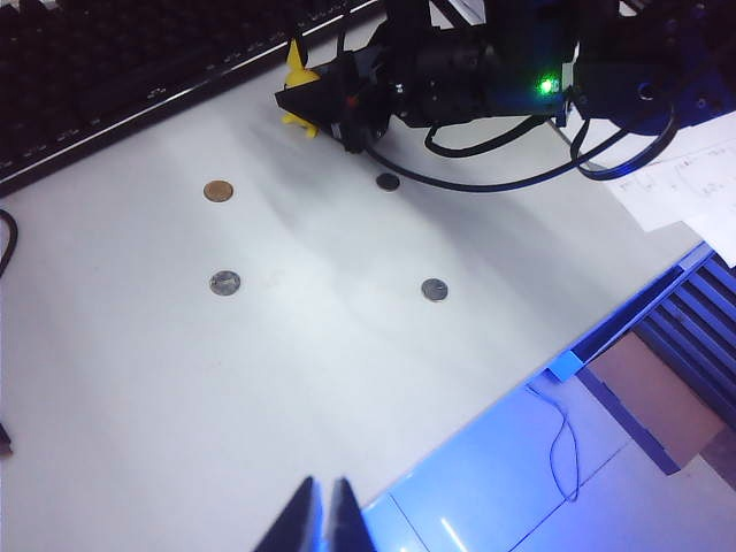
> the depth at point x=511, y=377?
approximately 331 mm
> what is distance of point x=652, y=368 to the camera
approximately 1114 mm
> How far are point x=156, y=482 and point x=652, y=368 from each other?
approximately 1098 mm
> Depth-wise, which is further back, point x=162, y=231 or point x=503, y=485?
point x=503, y=485
